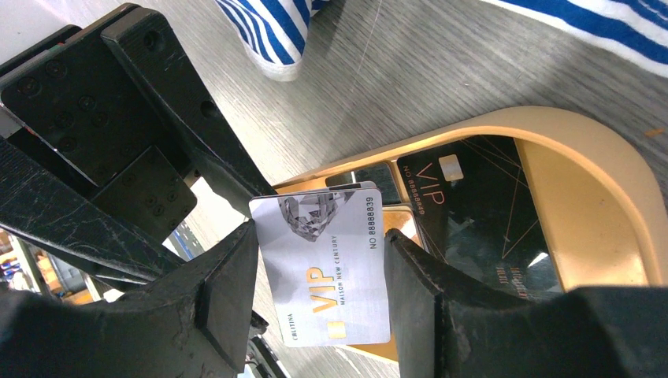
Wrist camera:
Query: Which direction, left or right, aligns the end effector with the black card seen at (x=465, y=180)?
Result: Right
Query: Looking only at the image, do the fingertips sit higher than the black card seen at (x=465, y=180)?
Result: No
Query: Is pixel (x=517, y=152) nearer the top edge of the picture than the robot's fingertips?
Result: Yes
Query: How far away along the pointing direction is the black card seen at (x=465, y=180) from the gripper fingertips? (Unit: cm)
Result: Roughly 1.3 cm
